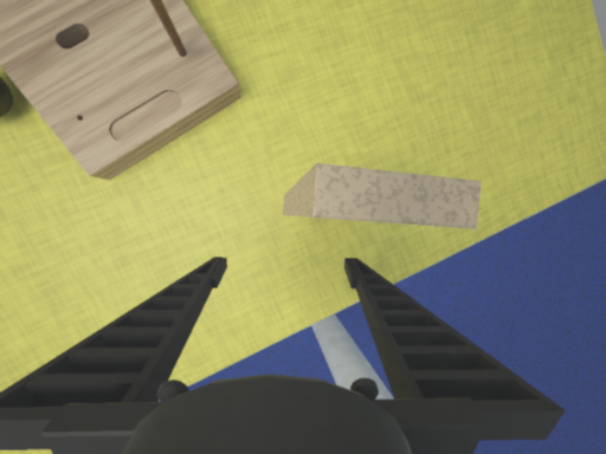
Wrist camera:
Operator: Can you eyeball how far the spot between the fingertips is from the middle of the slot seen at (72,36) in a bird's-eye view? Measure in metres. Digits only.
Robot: 0.210
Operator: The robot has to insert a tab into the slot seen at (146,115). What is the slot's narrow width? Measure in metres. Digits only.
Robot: 0.018
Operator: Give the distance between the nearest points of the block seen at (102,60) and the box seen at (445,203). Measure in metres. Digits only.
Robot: 0.092
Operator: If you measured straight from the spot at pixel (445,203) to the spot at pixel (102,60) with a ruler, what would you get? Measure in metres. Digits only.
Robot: 0.245
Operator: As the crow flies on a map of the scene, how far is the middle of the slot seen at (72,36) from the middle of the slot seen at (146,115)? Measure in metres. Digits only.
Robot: 0.070
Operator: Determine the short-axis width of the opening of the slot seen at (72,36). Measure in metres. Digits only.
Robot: 0.013
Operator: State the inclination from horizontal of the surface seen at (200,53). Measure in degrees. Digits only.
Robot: 0
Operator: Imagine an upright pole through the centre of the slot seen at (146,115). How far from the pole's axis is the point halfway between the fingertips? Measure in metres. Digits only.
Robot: 0.140
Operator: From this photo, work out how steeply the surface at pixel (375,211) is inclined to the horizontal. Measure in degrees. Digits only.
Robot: 0
